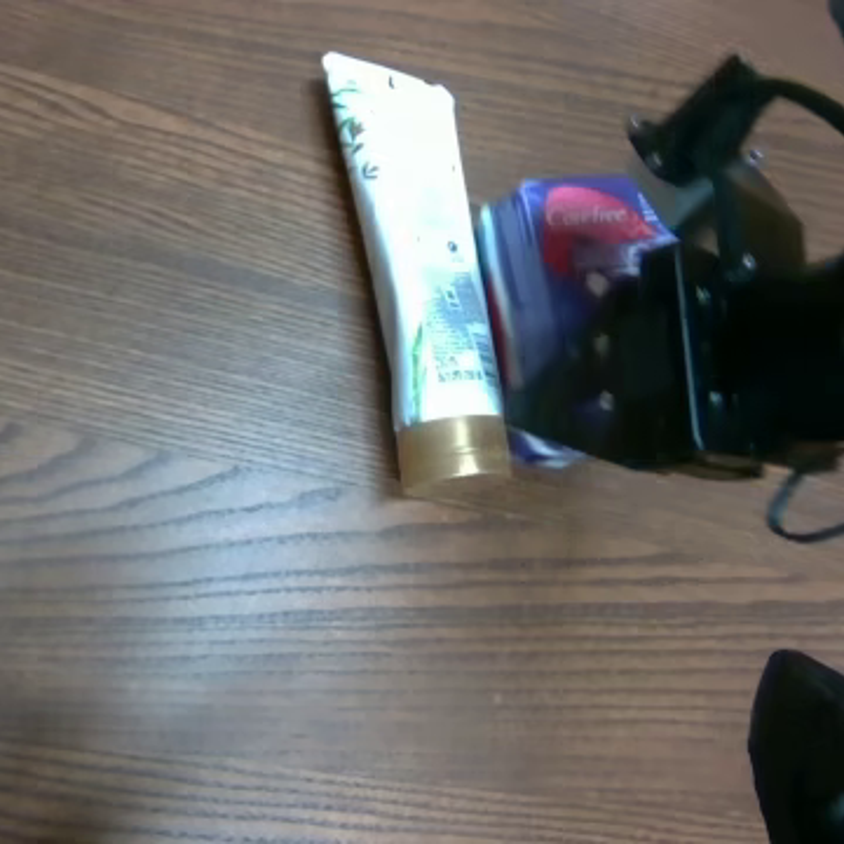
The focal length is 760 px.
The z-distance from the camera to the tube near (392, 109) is 35.7 cm.
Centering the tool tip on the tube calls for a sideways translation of 2.4 cm to the right.
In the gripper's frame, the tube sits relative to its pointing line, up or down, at 4.8 cm up.
